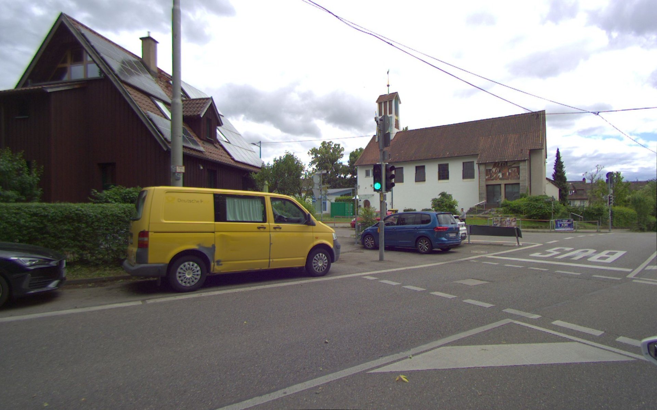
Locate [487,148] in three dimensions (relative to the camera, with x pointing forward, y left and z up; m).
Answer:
(42.73, -19.77, 7.27)

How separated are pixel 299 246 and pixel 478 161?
129 feet

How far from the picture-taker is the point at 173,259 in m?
6.30

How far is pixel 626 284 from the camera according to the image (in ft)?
22.4

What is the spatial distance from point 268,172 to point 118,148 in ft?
22.3

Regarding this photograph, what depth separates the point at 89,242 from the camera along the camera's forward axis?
7768mm

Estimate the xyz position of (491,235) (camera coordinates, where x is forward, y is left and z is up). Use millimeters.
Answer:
(19560, -9312, -1542)

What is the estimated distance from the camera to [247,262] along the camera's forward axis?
277 inches

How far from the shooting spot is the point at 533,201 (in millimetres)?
30510

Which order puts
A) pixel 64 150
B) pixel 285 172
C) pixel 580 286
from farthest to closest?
pixel 285 172 → pixel 64 150 → pixel 580 286

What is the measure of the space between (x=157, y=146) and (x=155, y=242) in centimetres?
872

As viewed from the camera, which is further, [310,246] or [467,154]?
[467,154]

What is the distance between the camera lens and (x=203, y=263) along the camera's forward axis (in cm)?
666

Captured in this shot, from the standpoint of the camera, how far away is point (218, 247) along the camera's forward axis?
6680mm

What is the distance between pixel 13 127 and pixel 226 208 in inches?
485

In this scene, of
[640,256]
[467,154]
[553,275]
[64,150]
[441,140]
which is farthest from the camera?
[441,140]

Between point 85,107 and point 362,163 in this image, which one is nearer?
point 85,107

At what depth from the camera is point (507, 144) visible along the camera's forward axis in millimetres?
41616

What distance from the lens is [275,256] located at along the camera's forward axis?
7440 mm

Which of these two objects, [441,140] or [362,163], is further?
[362,163]

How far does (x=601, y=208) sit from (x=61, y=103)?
48.7 m

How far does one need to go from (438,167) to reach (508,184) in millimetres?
9325

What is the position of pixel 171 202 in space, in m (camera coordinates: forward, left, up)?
(6.32, 2.99, 0.09)
